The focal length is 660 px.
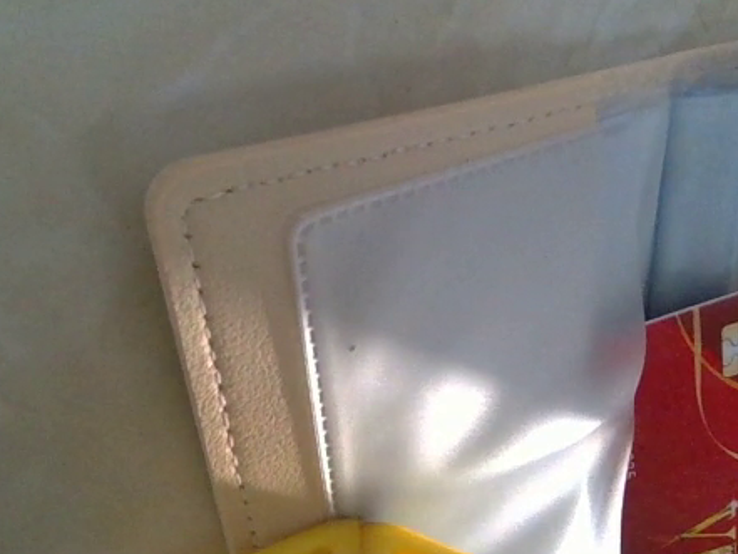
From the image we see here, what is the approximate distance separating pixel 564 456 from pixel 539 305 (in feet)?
0.097

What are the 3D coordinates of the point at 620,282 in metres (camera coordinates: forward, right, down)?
(0.102, 0.039, 0.001)

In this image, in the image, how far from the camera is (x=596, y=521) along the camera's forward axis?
117 millimetres

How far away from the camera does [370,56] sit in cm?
7.7

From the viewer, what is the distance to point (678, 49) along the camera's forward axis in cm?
10.3

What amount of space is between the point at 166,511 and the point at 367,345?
3.2 cm

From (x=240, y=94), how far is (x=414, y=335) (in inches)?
1.42

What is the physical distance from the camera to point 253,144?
0.236 feet

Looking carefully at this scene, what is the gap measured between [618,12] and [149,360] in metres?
0.078

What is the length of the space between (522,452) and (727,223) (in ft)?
0.167

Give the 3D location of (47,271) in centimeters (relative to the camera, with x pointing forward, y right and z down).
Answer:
(6.5, -3.2, 0.0)

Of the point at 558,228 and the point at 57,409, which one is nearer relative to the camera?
the point at 57,409

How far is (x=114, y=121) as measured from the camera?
0.064 metres

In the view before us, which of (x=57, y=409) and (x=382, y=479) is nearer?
(x=57, y=409)

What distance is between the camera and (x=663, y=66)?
97mm

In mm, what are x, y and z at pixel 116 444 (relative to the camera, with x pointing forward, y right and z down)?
(73, -29, 19)

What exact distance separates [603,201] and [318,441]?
0.173ft

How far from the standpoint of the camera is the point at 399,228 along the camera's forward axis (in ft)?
0.260

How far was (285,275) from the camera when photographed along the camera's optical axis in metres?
0.074

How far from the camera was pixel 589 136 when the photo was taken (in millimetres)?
91
